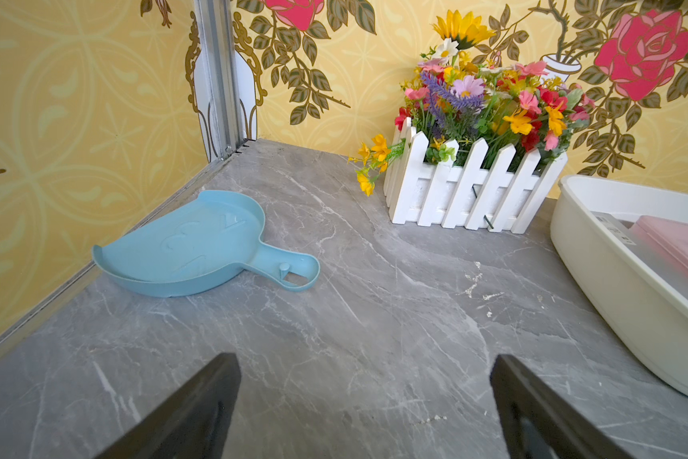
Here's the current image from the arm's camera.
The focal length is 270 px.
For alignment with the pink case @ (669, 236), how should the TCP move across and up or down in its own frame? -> Shift 14.9 inches right and 3.2 inches down.
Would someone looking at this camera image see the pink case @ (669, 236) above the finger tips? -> Yes.
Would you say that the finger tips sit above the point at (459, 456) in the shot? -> Yes.
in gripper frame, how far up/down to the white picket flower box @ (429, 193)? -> Go 1.6 inches down.
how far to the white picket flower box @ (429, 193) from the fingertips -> Close to 10.7 inches.
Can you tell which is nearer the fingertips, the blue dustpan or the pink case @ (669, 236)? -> I'd say the blue dustpan.
